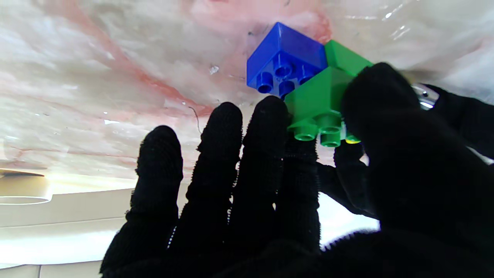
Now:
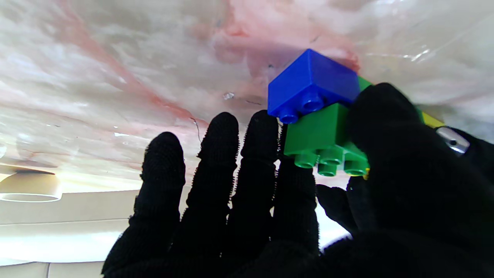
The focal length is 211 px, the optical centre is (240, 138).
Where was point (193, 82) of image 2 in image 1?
[179, 55]
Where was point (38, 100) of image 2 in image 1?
[27, 85]
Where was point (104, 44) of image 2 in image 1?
[91, 15]
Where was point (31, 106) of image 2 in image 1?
[20, 92]
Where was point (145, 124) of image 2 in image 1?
[134, 108]
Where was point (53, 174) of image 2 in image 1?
[42, 176]
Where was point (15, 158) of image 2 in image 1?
[2, 159]
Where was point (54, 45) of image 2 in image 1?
[44, 18]
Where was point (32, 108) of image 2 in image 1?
[20, 94]
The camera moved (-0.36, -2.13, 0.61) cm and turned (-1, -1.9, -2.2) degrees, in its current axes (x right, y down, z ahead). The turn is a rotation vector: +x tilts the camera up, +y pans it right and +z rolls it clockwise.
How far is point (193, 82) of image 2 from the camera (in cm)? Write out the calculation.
Match in image 1: (179, 55)
Lens distortion: small
With the camera's turn undone = (179, 55) rotated by (1, 1.9, 2.2) degrees = (189, 49)
Disparity in y = 49 − 82 = -33 px
Pixels from centre = 49 − 138 = -89 px
Depth = (focal length × move down − pixels from centre × move ahead) / disparity = (211 × (-2.13) − (-89) × 0.61) / (-33) = (-449.43 − (-54.29)) / (-33) = -395.14 / (-33) = 12.0 cm
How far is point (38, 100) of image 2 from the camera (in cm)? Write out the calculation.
Match in image 1: (27, 85)
Lens distortion: small
With the camera's turn undone = (27, 85) rotated by (1, 1.9, 2.2) degrees = (42, 75)
Disparity in y = 75 − 100 = -25 px
Pixels from centre = 75 − 138 = -63 px
Depth = (focal length × move down − pixels from centre × move ahead) / disparity = (211 × (-2.13) − (-63) × 0.61) / (-25) = (-449.43 − (-38.43)) / (-25) = -411 / (-25) = 16.4 cm
